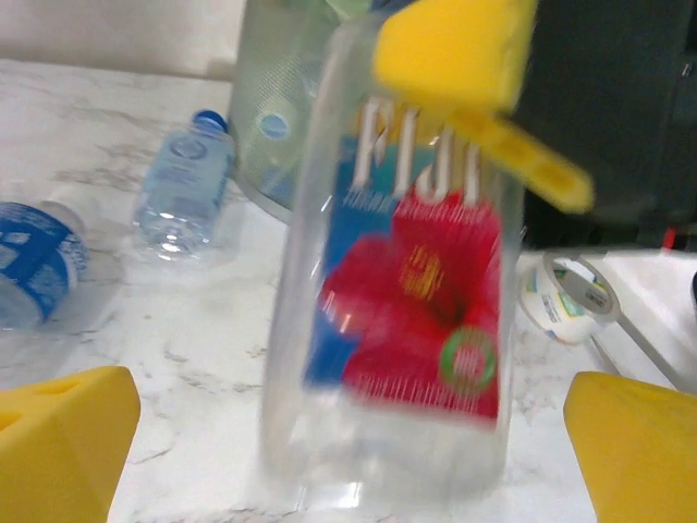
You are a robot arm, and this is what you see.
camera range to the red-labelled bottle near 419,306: 9.3 centimeters
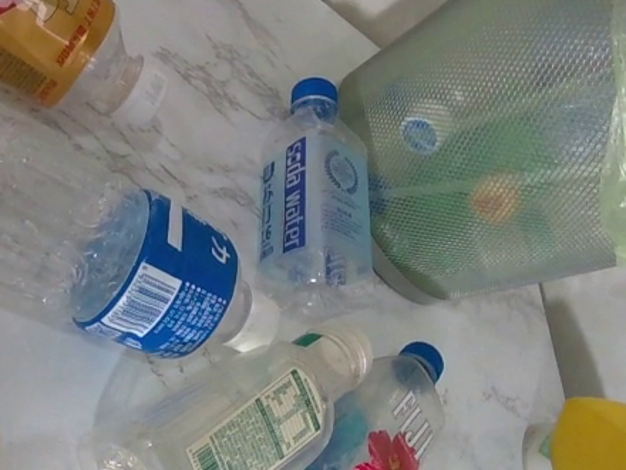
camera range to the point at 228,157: 35.0 centimeters
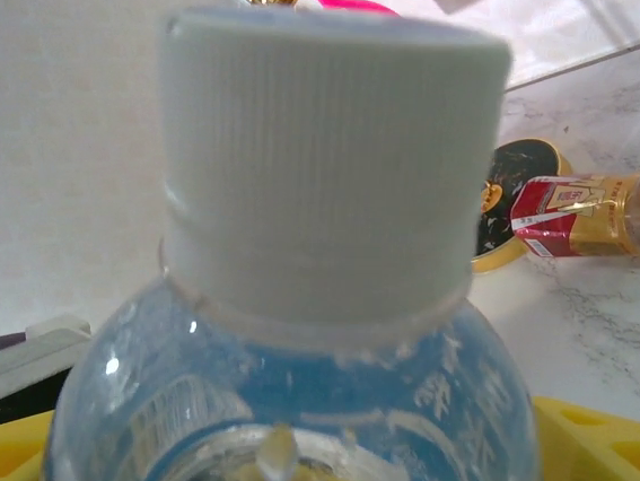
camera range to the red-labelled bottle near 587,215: 29.5 centimeters
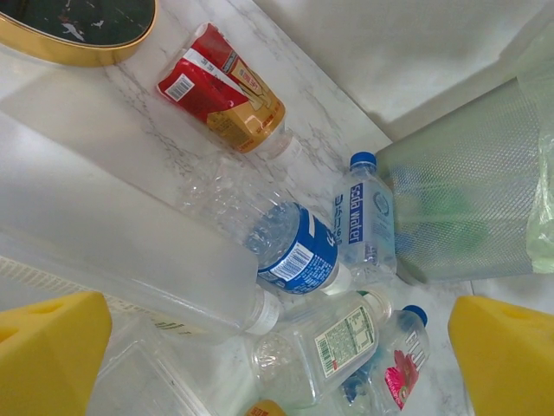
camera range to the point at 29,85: 20.2 centimeters
